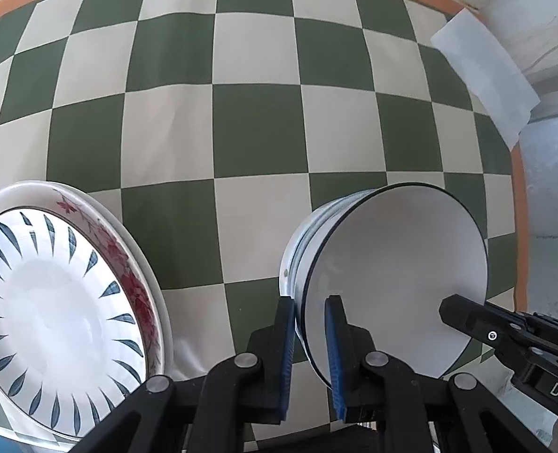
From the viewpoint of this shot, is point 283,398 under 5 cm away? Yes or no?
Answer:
no
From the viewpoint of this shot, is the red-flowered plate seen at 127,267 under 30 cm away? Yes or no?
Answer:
yes
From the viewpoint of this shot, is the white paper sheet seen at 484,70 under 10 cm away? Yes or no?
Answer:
no
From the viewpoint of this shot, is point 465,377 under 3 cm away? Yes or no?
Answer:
no
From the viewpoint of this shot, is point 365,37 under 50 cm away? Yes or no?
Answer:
yes
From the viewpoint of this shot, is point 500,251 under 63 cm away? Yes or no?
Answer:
yes
